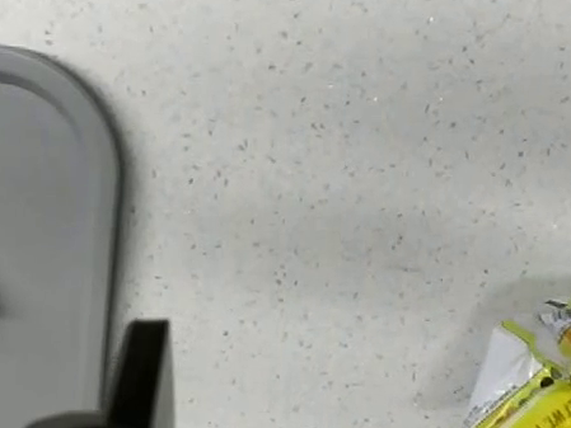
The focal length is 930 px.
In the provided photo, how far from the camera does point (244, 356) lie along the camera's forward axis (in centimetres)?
48.0

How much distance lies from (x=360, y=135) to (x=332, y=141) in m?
0.013

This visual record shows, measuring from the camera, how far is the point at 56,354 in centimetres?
47.9

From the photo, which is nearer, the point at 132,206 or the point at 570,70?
the point at 570,70

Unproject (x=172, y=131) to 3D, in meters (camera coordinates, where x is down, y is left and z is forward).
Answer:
(-0.039, 0.053, 0.434)

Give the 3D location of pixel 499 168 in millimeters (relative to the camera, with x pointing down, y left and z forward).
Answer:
(-21, -99, 439)

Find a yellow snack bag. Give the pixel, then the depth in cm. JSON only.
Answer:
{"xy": [570, 423], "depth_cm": 39.4}

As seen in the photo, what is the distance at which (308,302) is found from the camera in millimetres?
468

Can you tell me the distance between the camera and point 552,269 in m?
0.458

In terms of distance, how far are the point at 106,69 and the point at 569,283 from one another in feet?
0.806

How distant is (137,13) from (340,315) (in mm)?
178

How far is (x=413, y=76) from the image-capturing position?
42.3 cm

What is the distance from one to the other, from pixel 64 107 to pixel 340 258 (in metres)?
0.150

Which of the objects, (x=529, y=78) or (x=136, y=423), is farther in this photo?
(x=529, y=78)

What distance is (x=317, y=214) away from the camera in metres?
0.449

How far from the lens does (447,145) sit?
0.435m

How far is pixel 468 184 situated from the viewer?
17.39 inches

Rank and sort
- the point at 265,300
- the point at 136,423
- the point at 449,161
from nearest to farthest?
the point at 136,423, the point at 449,161, the point at 265,300
